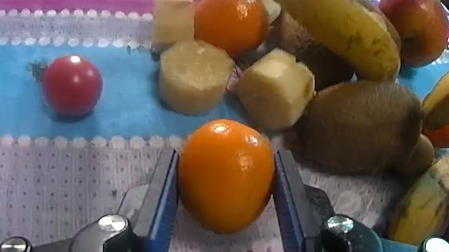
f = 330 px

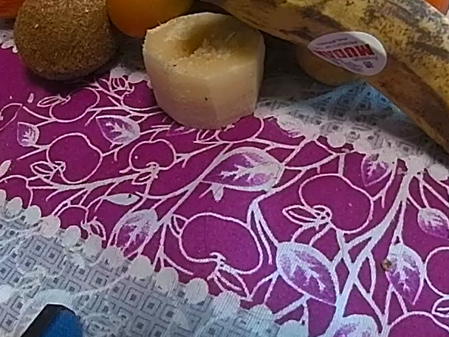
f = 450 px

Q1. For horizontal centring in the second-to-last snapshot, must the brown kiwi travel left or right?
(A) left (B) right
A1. A

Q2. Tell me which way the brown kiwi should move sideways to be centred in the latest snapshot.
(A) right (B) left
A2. A

